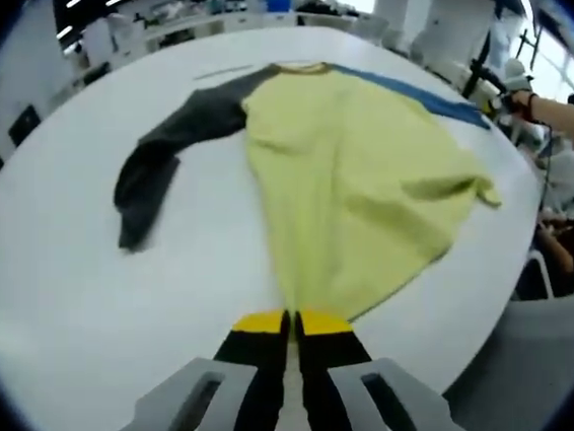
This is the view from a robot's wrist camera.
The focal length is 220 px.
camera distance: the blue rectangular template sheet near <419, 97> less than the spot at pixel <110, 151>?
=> no
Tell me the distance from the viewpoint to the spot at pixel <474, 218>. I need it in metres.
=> 0.180 metres
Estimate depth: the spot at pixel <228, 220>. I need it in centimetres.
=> 17.0 centimetres
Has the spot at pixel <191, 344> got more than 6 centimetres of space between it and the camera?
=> yes
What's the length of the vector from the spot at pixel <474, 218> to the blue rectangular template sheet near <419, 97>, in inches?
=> 11.5 inches
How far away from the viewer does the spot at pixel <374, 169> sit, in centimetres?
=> 20.1 centimetres
